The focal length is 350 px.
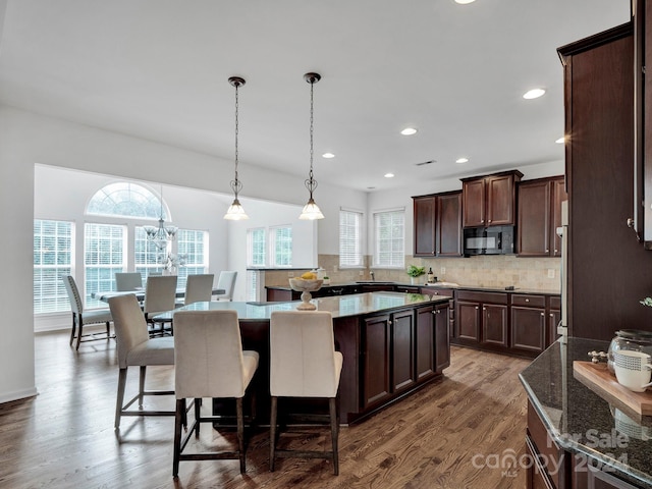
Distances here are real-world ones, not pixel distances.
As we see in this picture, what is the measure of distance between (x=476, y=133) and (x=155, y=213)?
6.75 m

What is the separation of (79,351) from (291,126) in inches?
175

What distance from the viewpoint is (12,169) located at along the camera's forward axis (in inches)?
130

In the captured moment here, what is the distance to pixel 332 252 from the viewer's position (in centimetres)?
663

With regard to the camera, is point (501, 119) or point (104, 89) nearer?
point (104, 89)

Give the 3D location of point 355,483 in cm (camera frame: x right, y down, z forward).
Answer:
(18, 144, 209)

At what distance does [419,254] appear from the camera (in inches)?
245

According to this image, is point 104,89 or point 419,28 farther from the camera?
point 104,89

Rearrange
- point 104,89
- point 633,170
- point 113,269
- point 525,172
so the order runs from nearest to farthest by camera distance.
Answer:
point 633,170, point 104,89, point 525,172, point 113,269

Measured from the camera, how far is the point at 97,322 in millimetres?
5262

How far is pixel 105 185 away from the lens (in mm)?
7059

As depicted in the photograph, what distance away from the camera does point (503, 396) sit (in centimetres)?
343

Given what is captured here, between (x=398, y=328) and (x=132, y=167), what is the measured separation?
3.47 m

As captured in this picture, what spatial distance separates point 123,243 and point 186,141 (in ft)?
14.0

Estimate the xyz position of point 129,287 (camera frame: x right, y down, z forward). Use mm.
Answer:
(-3697, 816, 6543)

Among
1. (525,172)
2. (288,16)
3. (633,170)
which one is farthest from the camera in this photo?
(525,172)

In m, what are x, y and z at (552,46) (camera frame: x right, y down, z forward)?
(1.50, -1.31, 2.29)

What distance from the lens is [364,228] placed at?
7.34 m

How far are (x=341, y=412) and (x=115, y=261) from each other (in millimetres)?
6358

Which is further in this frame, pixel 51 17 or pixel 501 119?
pixel 501 119

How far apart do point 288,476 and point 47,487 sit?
1.40m

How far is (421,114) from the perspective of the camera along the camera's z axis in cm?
345

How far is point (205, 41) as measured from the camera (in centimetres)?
226
